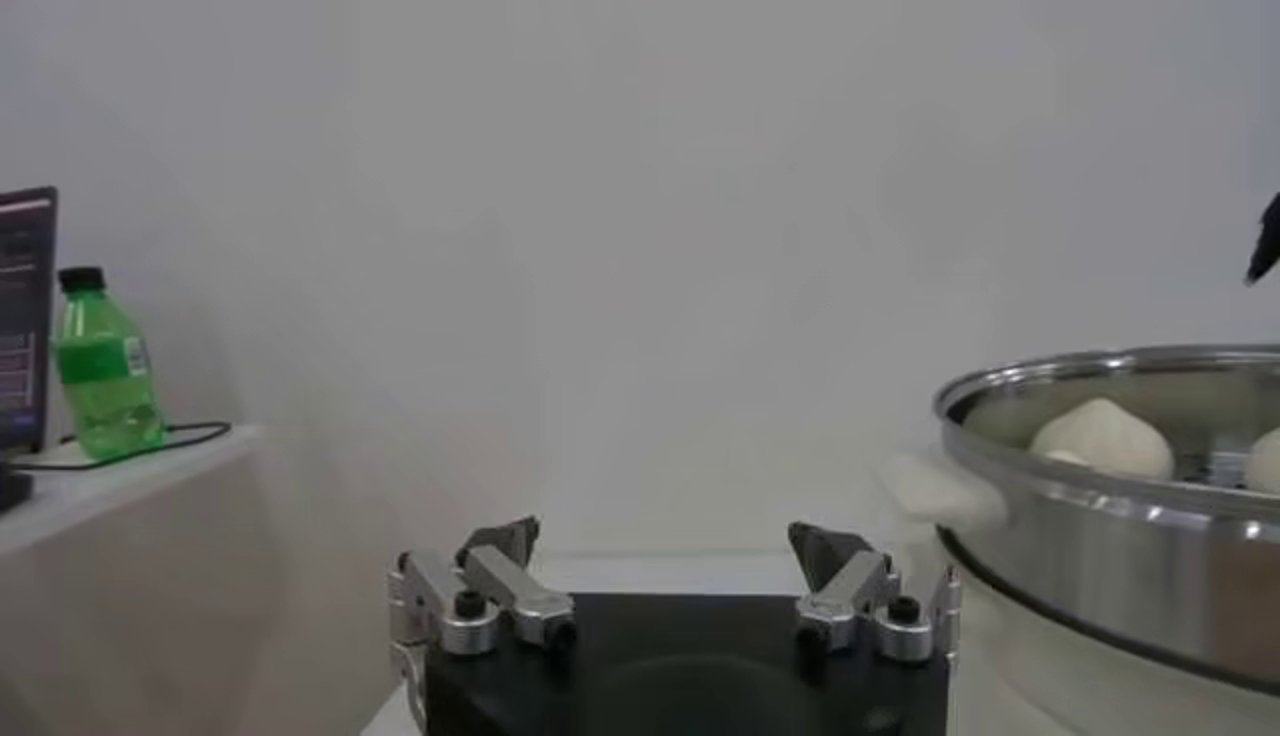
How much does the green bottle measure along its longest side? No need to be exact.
17 centimeters
